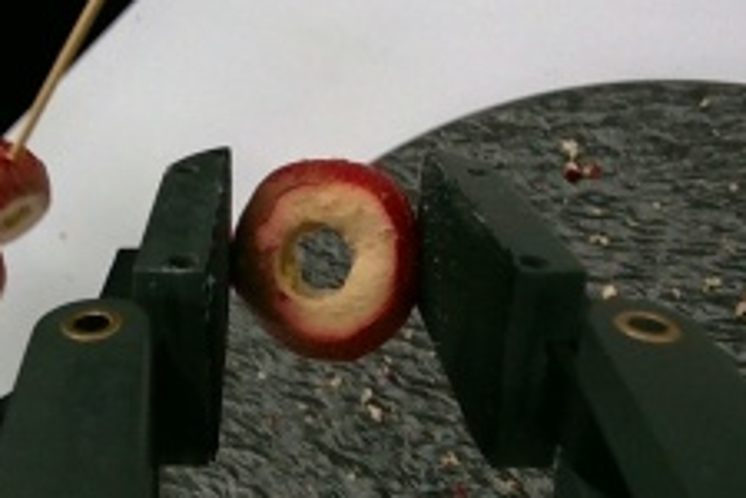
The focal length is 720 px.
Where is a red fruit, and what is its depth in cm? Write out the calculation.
Pixel: (333, 197)
Edges: (324, 161), (324, 356)
Size in the image = 356 - 161 = 195 px
Real size ~ 2.9 cm
Depth = focal length * real size / size in the image = 720 * 2.9 / 195 = 10.7 cm
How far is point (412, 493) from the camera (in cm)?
17.3
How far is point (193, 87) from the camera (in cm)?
39.1
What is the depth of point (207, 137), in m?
0.350
